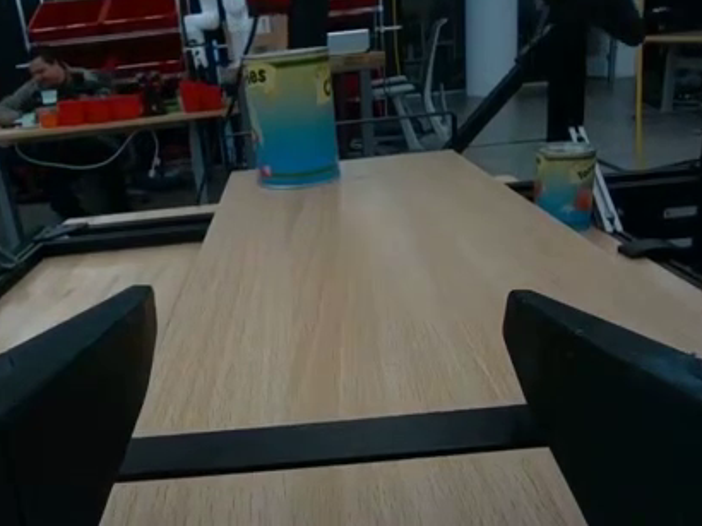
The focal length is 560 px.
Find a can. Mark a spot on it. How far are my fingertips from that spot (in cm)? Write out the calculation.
Where the fingertips would meet: at (344, 320), depth ≈ 11.0 cm
Can: at (286, 74), depth ≈ 39.7 cm
Forward = object depth − fingertip depth = 39.7 − 11.0 = 28.7 cm
Right of the fingertips ≈ -1.5 cm
Down from the fingertips ≈ -12.5 cm
Distance = √(forward² + right² + down²) = √(28.7² + (-1.5)² + (-12.5)²) = 31.3 cm
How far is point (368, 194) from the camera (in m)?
0.394
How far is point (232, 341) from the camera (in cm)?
21.6
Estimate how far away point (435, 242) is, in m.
0.297
